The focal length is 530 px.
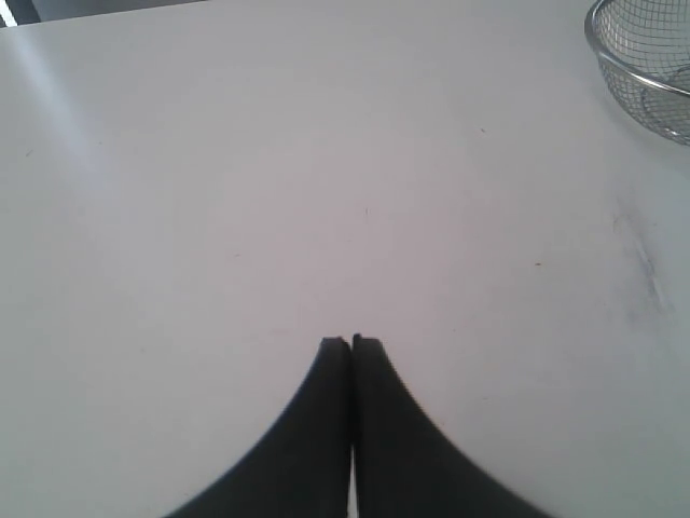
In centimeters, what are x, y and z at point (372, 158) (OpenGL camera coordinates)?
(2.1, 5.5, -38.1)

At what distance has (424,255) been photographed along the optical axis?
1.004 ft

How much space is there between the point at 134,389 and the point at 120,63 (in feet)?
1.308

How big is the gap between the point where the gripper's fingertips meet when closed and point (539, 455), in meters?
0.138

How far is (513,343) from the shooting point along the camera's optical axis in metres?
0.257

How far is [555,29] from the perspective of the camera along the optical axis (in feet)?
1.625

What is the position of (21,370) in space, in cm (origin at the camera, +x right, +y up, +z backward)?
(-16.5, -7.0, -27.5)

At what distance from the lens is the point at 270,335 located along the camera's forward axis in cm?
27.5

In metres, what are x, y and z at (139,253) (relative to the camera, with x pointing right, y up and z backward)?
(-0.127, -0.011, -0.331)

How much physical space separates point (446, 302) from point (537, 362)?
2.07 inches

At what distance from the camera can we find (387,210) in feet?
1.107

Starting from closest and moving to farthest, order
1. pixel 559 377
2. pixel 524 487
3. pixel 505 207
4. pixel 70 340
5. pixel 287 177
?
pixel 524 487
pixel 559 377
pixel 70 340
pixel 505 207
pixel 287 177

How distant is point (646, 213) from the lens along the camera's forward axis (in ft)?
1.026

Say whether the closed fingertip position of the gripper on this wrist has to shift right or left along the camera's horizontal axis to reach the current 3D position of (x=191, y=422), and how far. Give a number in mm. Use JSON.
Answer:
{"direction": "left", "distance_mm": 71}

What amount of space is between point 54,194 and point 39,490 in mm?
224

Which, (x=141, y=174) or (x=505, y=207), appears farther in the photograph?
(x=141, y=174)

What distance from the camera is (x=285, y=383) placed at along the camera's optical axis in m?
0.253

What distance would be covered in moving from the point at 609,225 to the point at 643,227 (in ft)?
0.057

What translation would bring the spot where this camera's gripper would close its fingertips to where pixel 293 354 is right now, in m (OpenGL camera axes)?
(-0.027, -0.028, -0.145)

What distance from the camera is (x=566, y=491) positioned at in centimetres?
20.7

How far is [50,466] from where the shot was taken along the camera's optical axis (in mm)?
236

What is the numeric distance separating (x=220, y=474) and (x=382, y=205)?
184mm

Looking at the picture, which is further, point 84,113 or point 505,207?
point 84,113

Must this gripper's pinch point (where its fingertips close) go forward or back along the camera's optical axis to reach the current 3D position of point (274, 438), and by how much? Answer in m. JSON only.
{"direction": "back", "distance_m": 0.042}

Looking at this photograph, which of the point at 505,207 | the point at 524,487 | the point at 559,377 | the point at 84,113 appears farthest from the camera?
the point at 84,113

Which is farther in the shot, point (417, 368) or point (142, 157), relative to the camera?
point (142, 157)

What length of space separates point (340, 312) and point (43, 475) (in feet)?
0.496
